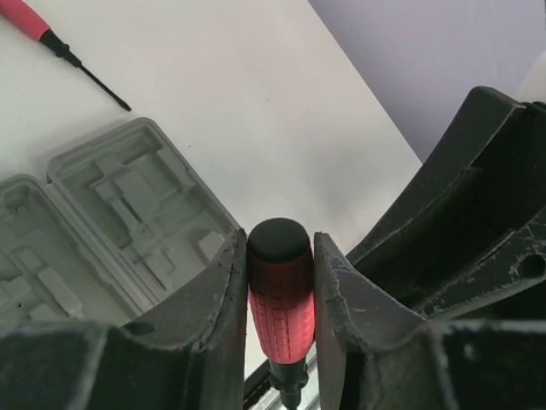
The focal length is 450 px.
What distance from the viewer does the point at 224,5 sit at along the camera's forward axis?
25.16 inches

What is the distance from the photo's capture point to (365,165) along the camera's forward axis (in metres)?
0.666

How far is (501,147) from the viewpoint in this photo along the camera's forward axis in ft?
0.573

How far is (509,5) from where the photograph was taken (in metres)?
0.630

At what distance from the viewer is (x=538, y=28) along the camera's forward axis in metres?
0.621

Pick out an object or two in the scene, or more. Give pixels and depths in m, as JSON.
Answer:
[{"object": "small thin screwdriver", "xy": [31, 20], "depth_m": 0.436}]

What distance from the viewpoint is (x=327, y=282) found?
0.103 m

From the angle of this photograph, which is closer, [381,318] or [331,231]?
[381,318]

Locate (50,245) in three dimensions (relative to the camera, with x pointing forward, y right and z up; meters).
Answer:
(0.373, -0.182, -0.033)

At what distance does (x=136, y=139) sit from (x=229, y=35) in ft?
0.806

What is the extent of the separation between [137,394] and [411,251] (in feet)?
0.494

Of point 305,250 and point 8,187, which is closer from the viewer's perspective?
point 305,250

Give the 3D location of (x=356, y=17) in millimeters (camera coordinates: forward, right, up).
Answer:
(785, 149, 335)

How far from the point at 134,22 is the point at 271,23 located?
0.233 m

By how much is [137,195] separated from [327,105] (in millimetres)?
356

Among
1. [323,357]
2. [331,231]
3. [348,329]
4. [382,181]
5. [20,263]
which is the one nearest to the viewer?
[348,329]

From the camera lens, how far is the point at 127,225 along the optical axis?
1.336ft

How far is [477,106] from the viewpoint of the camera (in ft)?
0.572
